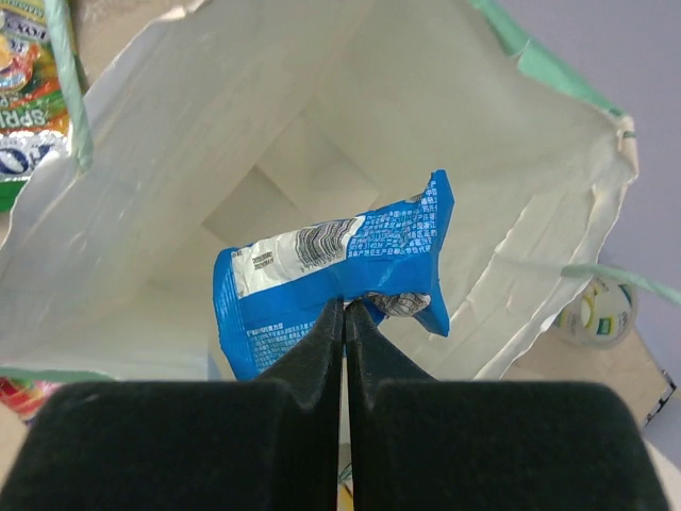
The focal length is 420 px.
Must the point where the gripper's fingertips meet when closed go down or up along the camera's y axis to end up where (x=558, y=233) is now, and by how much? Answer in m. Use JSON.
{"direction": "up", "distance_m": 0.029}

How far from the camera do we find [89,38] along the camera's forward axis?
0.319 metres

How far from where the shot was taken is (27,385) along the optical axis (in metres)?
0.293

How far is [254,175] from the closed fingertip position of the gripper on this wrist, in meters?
0.248

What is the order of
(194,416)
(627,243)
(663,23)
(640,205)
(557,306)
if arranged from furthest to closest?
1. (627,243)
2. (640,205)
3. (663,23)
4. (557,306)
5. (194,416)

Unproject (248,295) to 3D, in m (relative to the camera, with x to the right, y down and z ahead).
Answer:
(-0.038, 0.013, 0.158)

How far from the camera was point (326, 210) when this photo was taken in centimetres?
38.9

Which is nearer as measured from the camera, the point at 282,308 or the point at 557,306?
the point at 282,308

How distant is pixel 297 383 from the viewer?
76 mm

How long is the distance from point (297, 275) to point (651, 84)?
0.364 m

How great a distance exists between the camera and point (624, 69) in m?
0.351

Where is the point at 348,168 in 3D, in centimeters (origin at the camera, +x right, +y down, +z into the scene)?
(0.1, -8.6, 38.9)

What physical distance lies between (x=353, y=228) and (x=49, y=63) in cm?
28.5

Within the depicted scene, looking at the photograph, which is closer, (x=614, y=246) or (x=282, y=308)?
(x=282, y=308)

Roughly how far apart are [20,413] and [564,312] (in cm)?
51.3

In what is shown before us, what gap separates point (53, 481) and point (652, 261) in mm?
568

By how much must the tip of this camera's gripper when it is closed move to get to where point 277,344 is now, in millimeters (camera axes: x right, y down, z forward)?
(-25, 15, 3)

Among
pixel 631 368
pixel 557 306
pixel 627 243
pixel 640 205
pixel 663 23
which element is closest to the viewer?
pixel 557 306

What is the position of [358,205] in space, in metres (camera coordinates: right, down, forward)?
(0.010, -0.052, 0.398)

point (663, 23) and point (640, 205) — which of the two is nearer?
point (663, 23)

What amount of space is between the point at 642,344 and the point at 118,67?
0.661 m

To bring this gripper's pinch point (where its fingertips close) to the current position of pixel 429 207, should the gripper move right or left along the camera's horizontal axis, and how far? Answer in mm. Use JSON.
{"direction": "right", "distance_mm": 28}

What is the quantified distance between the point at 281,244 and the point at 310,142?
0.242m

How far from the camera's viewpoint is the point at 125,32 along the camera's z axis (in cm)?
32.7

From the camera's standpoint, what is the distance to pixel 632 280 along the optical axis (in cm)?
47.4

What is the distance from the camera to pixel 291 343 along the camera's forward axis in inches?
5.95

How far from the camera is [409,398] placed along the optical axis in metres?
0.034
